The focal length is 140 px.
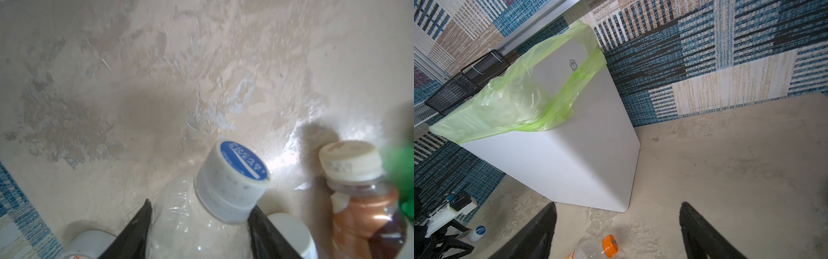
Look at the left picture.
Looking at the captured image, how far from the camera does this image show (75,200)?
0.574 feet

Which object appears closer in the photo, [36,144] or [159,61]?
[159,61]

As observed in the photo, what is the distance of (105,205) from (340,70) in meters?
0.260

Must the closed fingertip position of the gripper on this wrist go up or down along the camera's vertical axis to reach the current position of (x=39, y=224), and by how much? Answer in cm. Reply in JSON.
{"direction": "down", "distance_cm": 10.1}

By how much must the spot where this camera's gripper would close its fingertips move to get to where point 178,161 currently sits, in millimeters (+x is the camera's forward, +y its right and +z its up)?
(53, -20, 16)

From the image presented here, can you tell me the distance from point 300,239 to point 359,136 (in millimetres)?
93

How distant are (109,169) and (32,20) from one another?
5.88 inches

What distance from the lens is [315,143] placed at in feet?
0.415

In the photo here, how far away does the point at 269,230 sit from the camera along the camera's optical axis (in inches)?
2.73

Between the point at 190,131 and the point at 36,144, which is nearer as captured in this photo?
the point at 190,131

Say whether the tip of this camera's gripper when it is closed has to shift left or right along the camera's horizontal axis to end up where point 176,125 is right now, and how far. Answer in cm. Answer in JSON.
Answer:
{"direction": "left", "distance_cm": 2.1}

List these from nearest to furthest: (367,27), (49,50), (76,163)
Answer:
1. (367,27)
2. (49,50)
3. (76,163)

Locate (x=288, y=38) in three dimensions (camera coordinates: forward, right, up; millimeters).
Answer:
(112, 69, 63)

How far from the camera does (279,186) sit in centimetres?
13.9

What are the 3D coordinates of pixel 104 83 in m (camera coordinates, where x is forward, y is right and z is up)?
(0.137, -0.089, 0.037)

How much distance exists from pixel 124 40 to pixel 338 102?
0.610 ft

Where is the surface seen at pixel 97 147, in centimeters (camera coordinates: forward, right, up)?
(15.4, -10.7, -2.2)

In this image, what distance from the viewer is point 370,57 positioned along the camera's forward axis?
108 millimetres

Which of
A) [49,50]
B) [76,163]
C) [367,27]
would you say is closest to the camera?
[367,27]

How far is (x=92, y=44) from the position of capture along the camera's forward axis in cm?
13.1

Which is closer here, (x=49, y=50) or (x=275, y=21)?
(x=275, y=21)

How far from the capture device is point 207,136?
0.449 ft

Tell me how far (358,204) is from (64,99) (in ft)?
0.853

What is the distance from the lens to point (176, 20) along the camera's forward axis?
118mm

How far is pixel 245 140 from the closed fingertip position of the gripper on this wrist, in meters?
0.070

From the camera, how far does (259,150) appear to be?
0.134 meters

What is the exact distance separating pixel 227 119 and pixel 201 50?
5.9 cm
